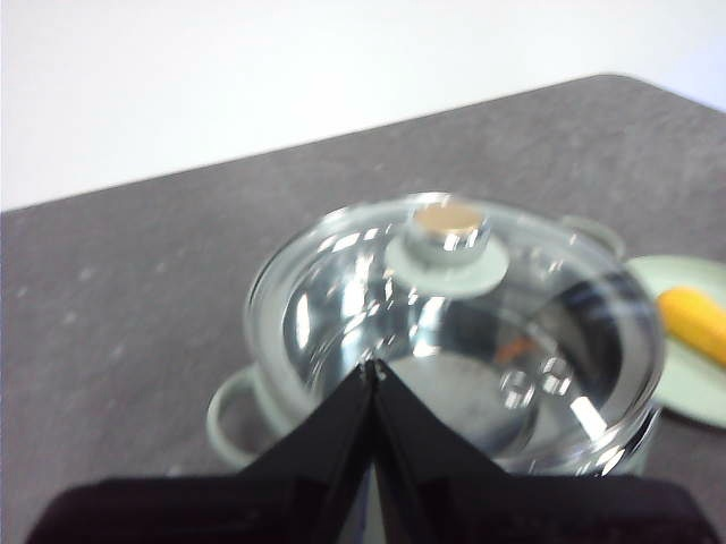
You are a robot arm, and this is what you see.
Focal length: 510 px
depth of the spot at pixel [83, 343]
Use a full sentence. The depth of the spot at pixel [83, 343] is 19.4 in.
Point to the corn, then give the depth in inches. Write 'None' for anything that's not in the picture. [698, 321], 17.1 in
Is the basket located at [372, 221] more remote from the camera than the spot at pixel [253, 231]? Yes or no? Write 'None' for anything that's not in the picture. None
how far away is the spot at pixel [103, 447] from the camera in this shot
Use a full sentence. The z-distance from the camera to the spot at pixel [103, 447] is 15.9 in.
